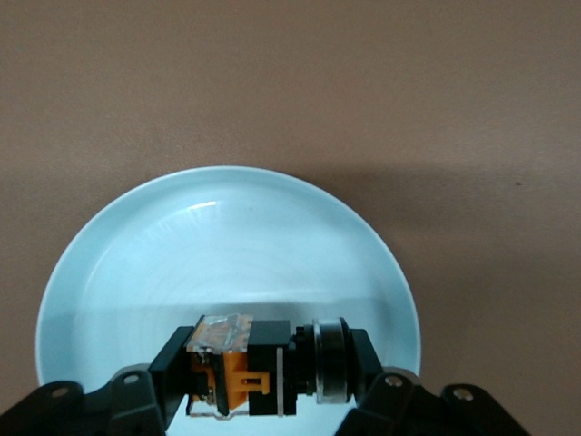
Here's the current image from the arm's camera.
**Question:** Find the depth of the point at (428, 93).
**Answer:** It's about 7.0in away.

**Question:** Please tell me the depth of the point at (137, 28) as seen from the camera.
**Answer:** Depth: 6.7in.

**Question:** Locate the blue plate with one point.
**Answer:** (227, 244)

